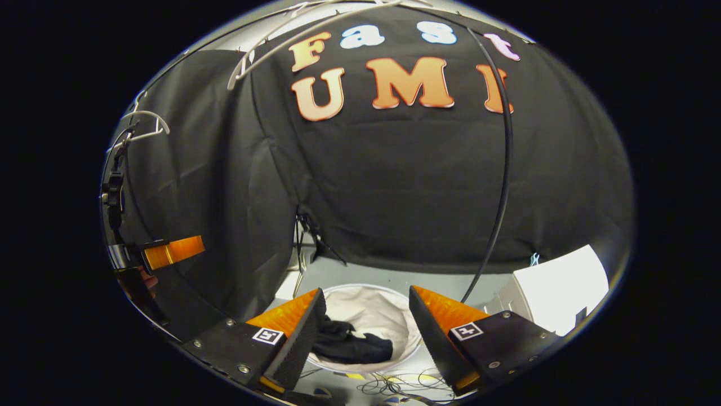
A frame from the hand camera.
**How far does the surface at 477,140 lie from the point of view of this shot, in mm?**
624

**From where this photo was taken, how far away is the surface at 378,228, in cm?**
98

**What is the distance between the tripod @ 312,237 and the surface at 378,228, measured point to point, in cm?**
41

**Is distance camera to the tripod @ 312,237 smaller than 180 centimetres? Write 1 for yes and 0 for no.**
1

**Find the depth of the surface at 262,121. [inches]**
33

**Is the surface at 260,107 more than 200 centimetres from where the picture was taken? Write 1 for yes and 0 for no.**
0

